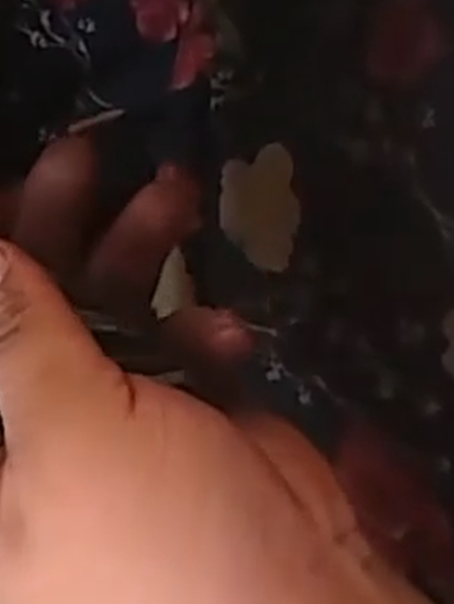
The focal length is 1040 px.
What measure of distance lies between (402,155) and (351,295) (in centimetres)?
4.3

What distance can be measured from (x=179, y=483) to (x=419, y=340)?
0.335 ft

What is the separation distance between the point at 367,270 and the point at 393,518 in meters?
0.068

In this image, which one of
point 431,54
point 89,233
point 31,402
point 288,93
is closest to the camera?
point 31,402

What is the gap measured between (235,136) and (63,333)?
0.158 meters

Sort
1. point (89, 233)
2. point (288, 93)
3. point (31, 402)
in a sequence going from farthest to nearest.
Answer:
point (288, 93)
point (89, 233)
point (31, 402)

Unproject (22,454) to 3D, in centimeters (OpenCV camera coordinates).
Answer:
(-4.3, 3.1, 21.8)

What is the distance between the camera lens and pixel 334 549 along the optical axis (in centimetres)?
23.8

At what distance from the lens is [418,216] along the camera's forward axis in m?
0.294

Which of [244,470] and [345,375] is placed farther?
[345,375]

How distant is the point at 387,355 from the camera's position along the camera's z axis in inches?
11.70

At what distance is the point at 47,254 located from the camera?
0.260 meters

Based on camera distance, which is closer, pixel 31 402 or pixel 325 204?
pixel 31 402

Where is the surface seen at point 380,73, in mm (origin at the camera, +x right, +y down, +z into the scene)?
(45, -68, 309)

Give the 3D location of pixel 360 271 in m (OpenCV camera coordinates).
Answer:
(0.038, -0.009, 0.305)

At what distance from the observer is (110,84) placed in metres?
0.423

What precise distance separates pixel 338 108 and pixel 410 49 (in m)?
0.031

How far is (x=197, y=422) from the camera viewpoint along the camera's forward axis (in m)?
0.223

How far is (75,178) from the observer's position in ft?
0.838

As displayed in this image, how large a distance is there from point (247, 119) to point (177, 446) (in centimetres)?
17.1

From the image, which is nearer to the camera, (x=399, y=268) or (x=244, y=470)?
(x=244, y=470)

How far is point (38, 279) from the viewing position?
9.36 inches

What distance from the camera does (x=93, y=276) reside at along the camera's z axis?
267 mm
